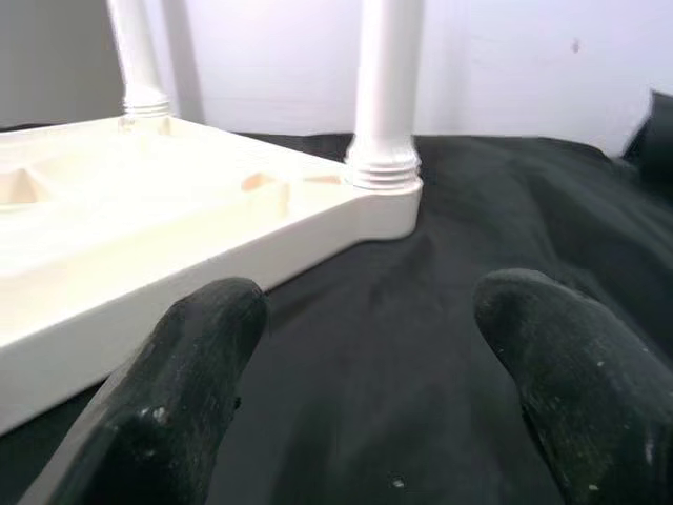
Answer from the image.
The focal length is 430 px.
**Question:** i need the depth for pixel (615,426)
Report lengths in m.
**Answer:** That's 0.060 m.

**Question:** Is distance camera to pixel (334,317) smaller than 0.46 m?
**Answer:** Yes

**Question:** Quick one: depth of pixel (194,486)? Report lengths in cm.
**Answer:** The camera is 6.4 cm from pixel (194,486).

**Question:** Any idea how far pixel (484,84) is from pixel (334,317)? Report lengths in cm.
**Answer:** Around 35.1 cm.

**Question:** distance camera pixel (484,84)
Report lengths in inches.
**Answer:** About 17.1 in from the camera.

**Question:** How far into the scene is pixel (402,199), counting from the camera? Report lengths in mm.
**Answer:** About 258 mm from the camera.

